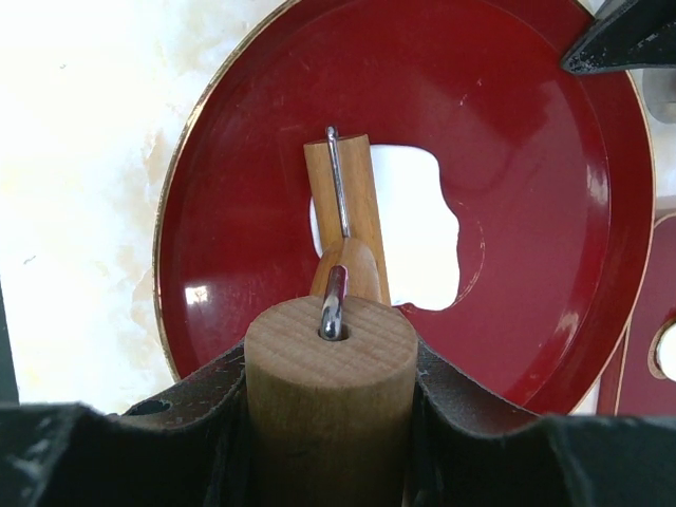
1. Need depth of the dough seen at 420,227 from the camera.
~25 centimeters.
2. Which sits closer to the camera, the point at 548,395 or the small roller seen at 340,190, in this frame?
The small roller seen at 340,190.
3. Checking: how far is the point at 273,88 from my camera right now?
~21 centimeters.
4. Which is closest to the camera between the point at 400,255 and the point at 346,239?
The point at 346,239.
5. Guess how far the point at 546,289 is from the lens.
~30 centimeters.
